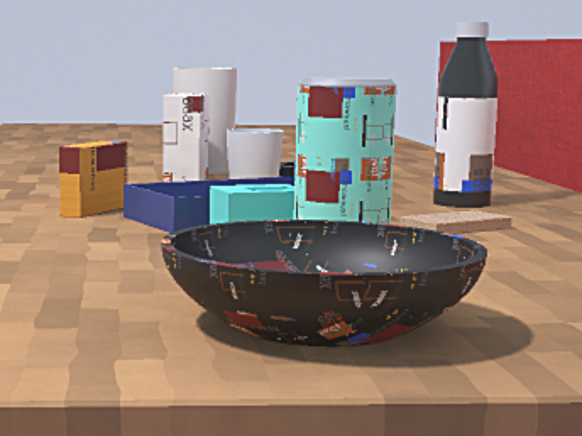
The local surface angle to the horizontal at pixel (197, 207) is 90 degrees.
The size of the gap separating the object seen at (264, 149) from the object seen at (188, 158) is 2.3 cm.
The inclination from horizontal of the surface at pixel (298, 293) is 69 degrees.
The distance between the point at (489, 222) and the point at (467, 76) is 17.7 cm.
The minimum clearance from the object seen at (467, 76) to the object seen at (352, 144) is 26.0 cm.
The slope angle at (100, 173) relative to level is 90 degrees.
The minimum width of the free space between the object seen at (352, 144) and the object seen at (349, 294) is 9.3 cm.
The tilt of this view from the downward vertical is 82 degrees.
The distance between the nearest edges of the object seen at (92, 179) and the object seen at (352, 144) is 22.3 cm.
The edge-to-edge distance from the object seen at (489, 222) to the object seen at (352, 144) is 9.2 cm.
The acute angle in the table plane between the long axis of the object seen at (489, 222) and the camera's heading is 54 degrees.
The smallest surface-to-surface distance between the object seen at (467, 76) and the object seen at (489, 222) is 8.8 cm.
